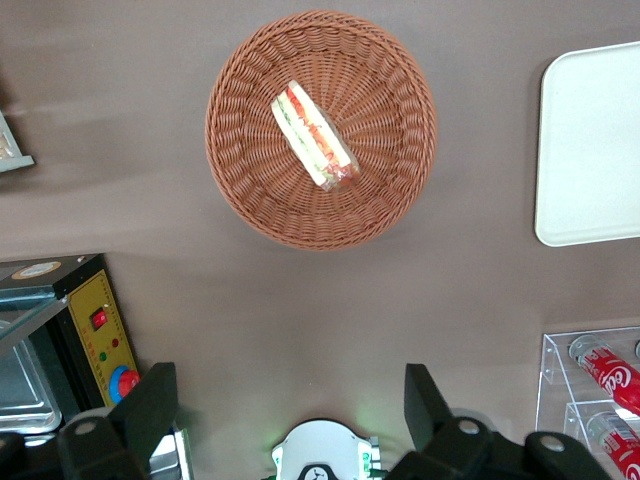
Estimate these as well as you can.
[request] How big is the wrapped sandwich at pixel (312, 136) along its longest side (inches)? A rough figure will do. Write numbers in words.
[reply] Six inches.
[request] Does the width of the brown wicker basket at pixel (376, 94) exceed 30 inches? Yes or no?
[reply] No.
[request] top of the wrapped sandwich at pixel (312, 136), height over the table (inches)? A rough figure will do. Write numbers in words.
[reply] Five inches.
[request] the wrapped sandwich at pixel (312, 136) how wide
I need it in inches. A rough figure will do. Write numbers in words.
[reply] Two inches.
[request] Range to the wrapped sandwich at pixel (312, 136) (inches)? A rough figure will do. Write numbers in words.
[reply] Seventeen inches.
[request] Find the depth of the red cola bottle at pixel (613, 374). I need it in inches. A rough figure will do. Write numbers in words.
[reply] Twenty-two inches.
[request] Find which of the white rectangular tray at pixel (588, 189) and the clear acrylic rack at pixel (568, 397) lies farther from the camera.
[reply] The clear acrylic rack.
